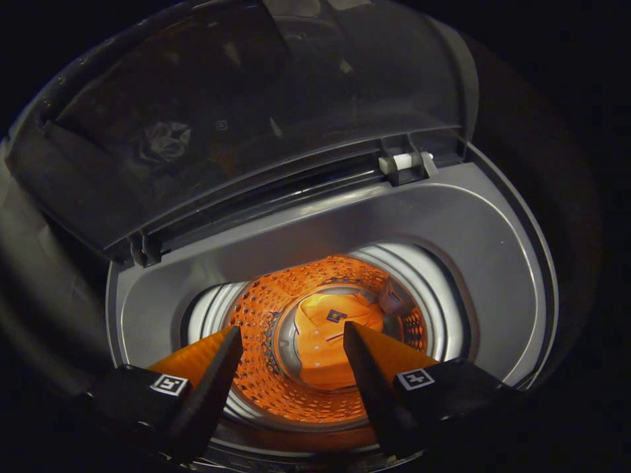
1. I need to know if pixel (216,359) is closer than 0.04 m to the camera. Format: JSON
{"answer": false}
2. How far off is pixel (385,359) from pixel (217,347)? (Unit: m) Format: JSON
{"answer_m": 0.10}
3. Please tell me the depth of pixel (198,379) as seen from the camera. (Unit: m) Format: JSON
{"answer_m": 0.07}
